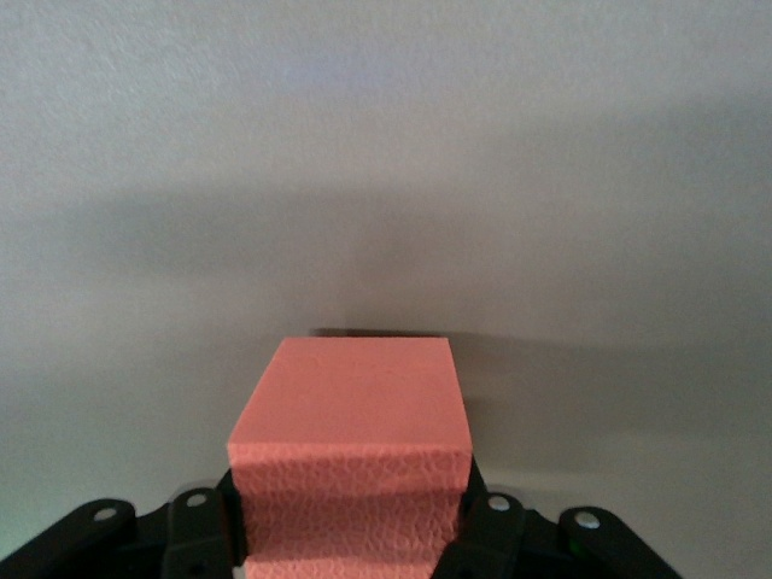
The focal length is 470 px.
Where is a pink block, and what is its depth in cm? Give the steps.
Position in the image: (350, 445)
Edge pixels: (229, 458), (471, 458)
Size in pixels = 471 - 229 = 242 px
Real size ≈ 5.8 cm
Distance = focal length × real size / size in pixels = 470 × 5.8 / 242 = 11.3 cm
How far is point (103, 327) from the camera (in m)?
0.187
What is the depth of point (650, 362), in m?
0.171
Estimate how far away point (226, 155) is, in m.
0.154
